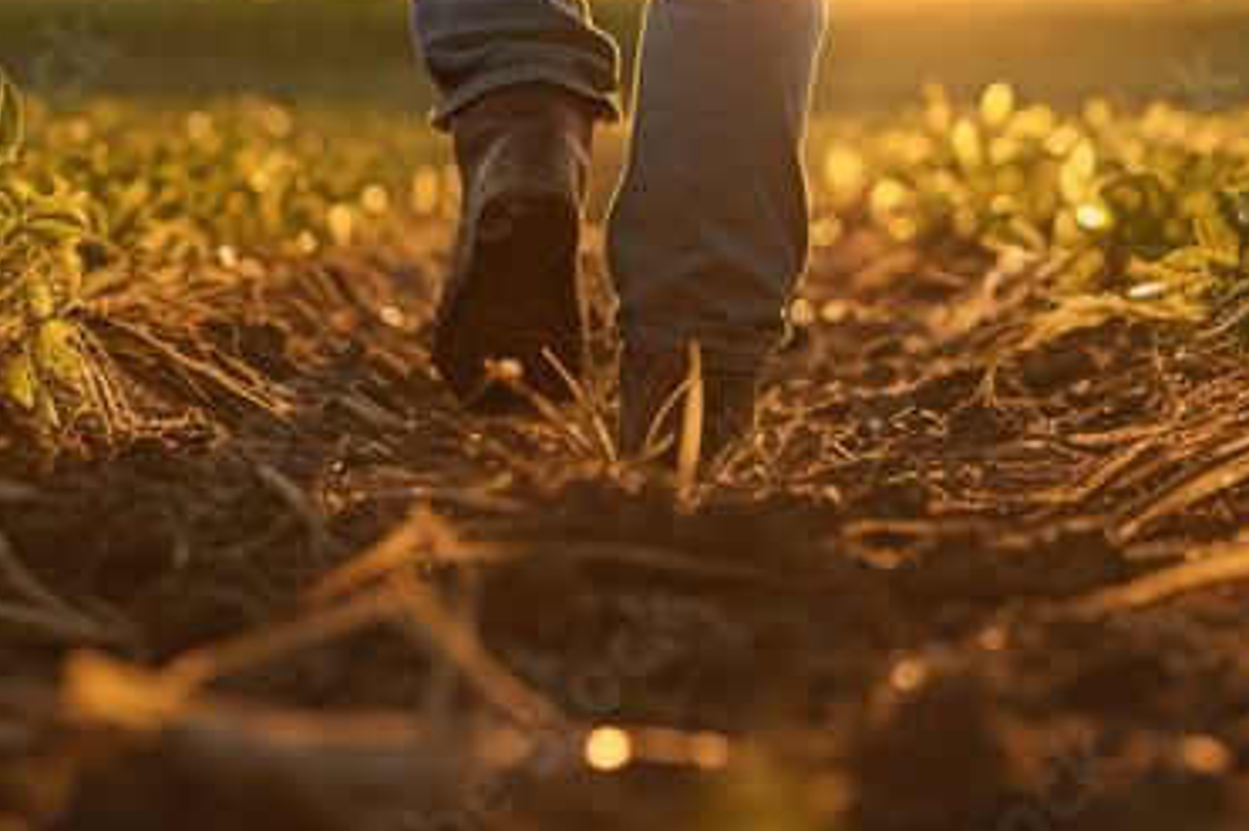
Input: What distance separates the brown leather boot @ <516, 243> from the camera?
(A) 312 cm
(B) 69 cm
(C) 33 cm
(D) 147 cm
Output: D
Input: How far does the spot at <732, 156> lie from the point of view of this shot?
(A) 144 cm
(B) 98 cm
Output: A
Input: distance from the spot at <732, 156> to the brown leather boot @ <516, 243>?
(A) 30 cm
(B) 17 cm
Output: B
